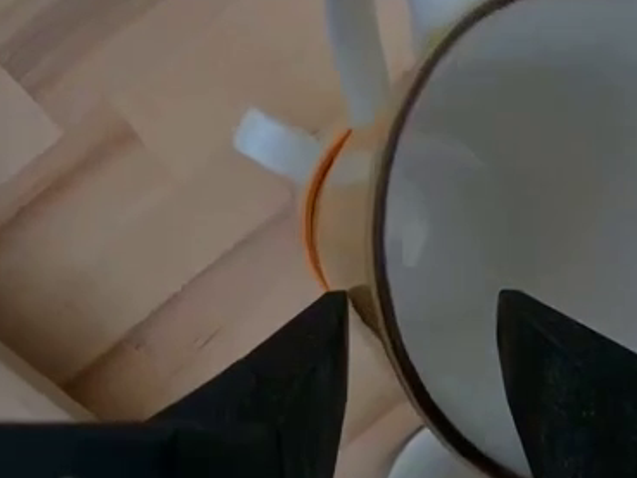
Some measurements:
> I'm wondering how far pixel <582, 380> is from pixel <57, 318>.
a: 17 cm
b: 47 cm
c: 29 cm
c: 29 cm
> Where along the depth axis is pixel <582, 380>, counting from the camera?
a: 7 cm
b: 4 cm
a: 7 cm
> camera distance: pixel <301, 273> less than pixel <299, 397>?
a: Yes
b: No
b: No
